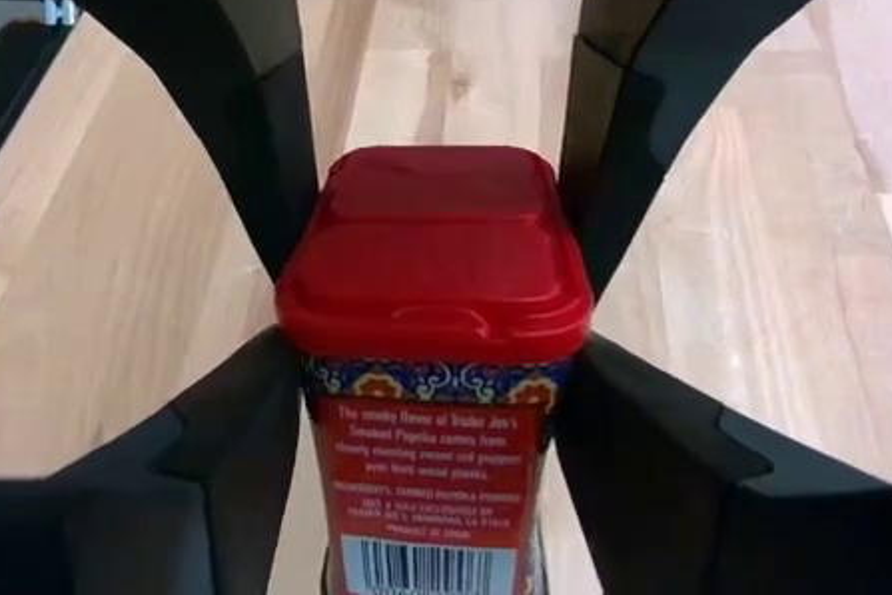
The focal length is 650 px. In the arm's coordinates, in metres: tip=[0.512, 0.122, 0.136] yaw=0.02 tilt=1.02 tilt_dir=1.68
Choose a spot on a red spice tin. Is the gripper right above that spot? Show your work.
Red spice tin: at (436, 302)
Spot straight below the gripper: (425, 350)
Gap right in the picture: about 0.003 m
Gap up in the picture: about -0.004 m
Picture right, in the arm's axes = (cos(yaw), sin(yaw)) = (cos(0.02), sin(0.02)) = (1.000, 0.020)
Picture up, in the arm's axes = (-sin(yaw), cos(yaw)) = (-0.020, 1.000)
Move = gap right * picture right + gap up * picture up = 0.003 * (1.000, 0.020) + (-0.004) * (-0.020, 1.000) = (0.003, -0.004) m
New position = tip + move = (0.512, 0.122) + (0.003, -0.004) = (0.515, 0.118) m
Distance to move = sqrt(0.003^2 + (-0.004)^2) = 0.005 m
Lined up (within 0.02 m)? 0.005 < 0.02, so yes
